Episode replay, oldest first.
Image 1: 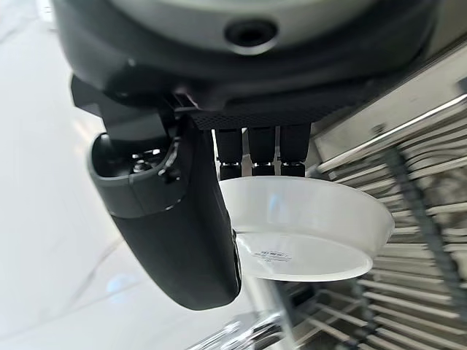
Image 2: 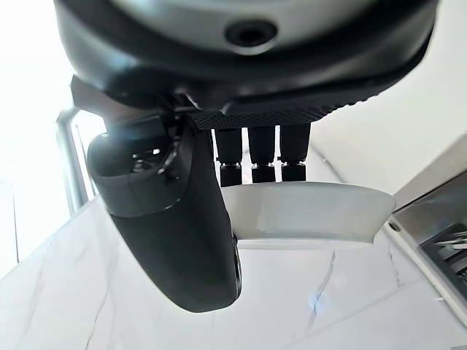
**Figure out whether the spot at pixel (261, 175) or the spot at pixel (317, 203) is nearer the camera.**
the spot at pixel (317, 203)

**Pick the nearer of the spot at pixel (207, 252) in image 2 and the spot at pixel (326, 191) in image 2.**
the spot at pixel (207, 252) in image 2

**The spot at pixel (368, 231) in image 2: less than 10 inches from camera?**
yes

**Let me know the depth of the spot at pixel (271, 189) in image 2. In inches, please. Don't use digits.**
five inches

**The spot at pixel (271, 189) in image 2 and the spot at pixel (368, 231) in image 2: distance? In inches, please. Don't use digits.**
three inches

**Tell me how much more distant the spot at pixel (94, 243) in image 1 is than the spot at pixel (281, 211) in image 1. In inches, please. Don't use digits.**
ten inches

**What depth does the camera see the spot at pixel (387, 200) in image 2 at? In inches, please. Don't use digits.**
six inches

